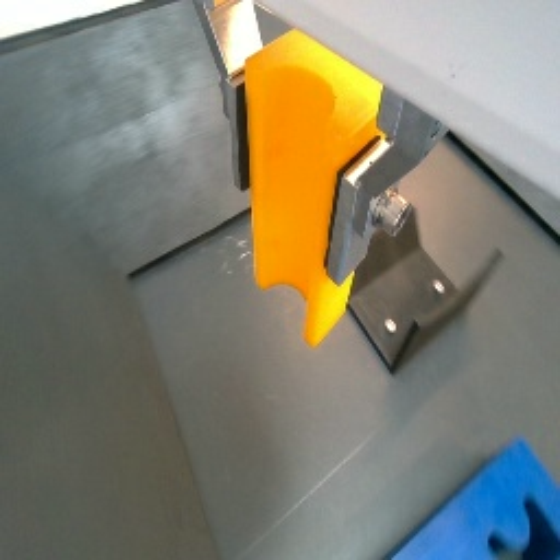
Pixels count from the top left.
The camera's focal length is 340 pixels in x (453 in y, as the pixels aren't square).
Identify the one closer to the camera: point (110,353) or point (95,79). point (110,353)
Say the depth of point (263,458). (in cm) 31.4 cm
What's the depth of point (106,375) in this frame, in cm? 29.0 cm
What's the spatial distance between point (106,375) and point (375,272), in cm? 29.0 cm
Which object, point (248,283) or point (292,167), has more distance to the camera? point (248,283)
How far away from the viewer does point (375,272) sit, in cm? 39.8 cm
